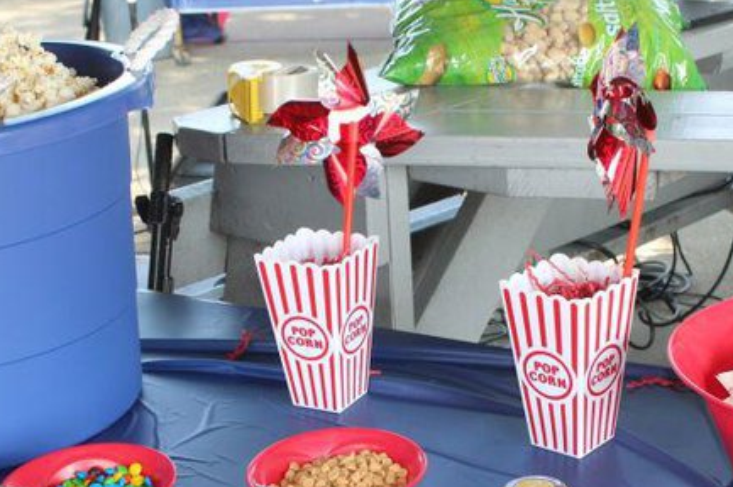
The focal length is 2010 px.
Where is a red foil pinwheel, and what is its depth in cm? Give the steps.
Pixel: (623, 132)
Opposite edges: (620, 34), (627, 273)
Apparent size = √((627 - 620)² + (273 - 34)²) = 239 px
True size ≈ 20.3 cm
Distance = focal length × true size / apparent size = 2010 × 20.3 / 239 = 170.7 cm
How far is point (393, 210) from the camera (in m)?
2.45
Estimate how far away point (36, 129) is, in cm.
173.6
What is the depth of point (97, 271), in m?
1.89
